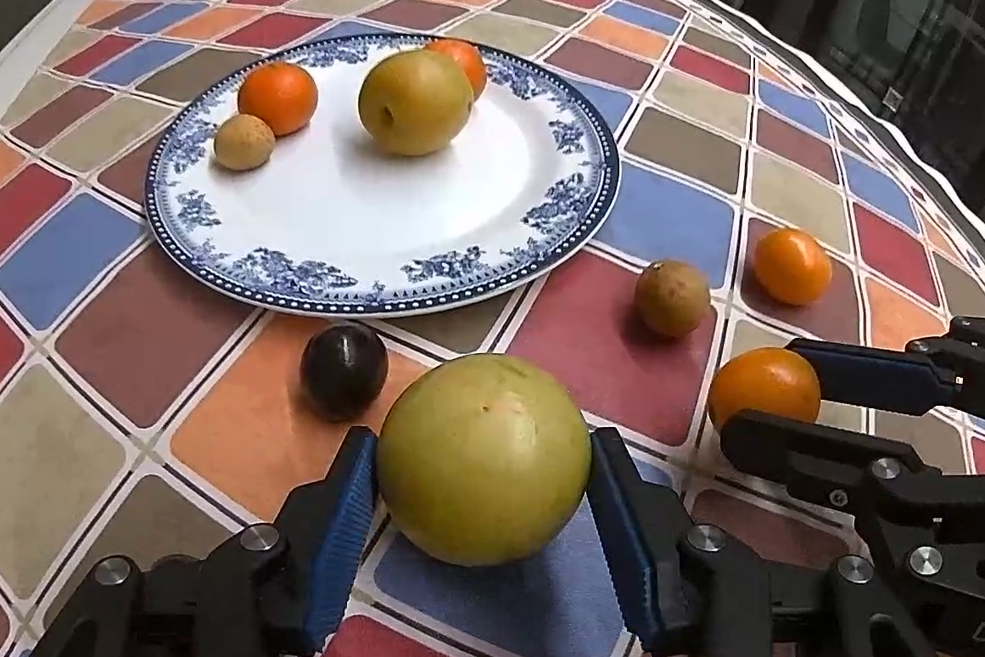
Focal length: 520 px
If the camera image is displayed rotated a half-turn, which side, right or left, would the large yellow-green fruit near <485, 448> be on relative to the small orange near <277, 92>?
left
To spot the plate near <334, 230> near the end of an edge-to-edge sweep of the photo, should the sweep begin at the left or right edge?
right
If the small orange near <277, 92> stays put and the large yellow-green fruit near <485, 448> is nudged sideways toward it, is the large yellow-green fruit near <485, 448> nudged right or left?
left
To keep the small tan fruit near <244, 142> in view, which half of the photo should you cover, the left or right?
right
